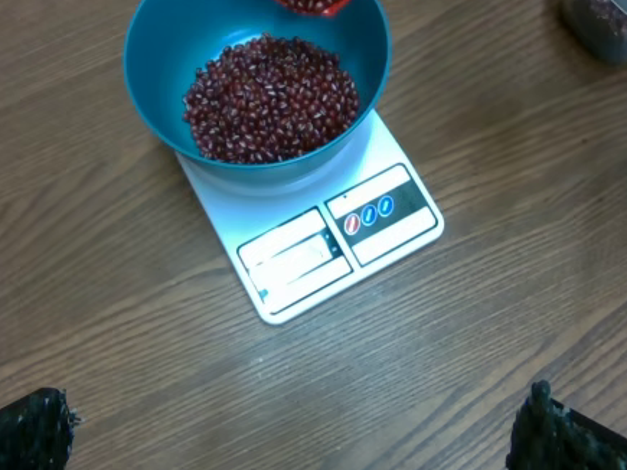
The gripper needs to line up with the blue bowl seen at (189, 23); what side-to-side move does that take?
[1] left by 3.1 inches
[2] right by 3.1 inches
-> [1]
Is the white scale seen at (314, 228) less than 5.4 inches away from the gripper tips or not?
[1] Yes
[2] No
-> [2]
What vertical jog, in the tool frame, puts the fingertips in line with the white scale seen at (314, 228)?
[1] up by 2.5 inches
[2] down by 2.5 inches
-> [2]
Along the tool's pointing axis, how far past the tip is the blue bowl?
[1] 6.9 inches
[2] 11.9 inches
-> [2]
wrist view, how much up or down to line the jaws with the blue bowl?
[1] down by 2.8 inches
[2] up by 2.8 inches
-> [2]
